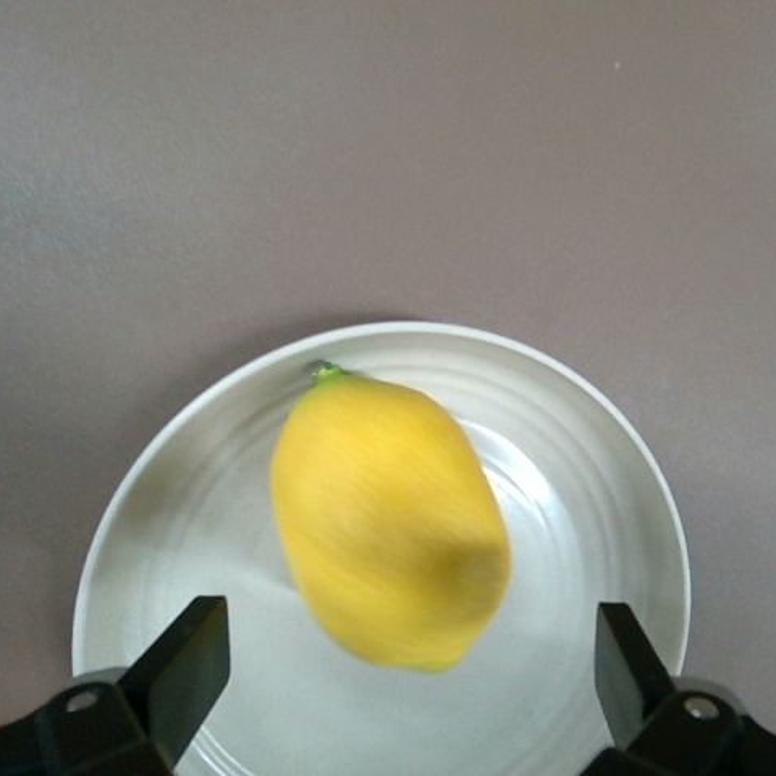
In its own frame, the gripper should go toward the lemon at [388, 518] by 0.5 cm to the left and 3.4 cm up.
